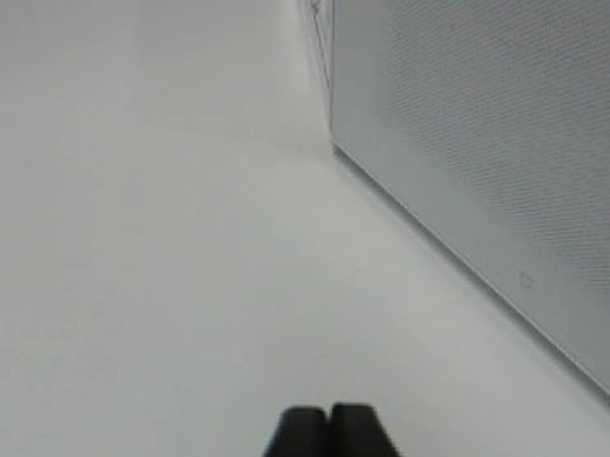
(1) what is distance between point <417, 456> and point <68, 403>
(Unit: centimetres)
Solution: 17.7 centimetres.
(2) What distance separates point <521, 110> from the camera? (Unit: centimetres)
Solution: 37.8 centimetres.
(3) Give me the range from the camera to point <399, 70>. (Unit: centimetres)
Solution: 45.0 centimetres.
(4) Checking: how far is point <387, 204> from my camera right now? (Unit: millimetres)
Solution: 514 millimetres.
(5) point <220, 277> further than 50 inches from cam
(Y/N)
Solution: N.
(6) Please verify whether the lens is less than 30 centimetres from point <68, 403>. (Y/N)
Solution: N.
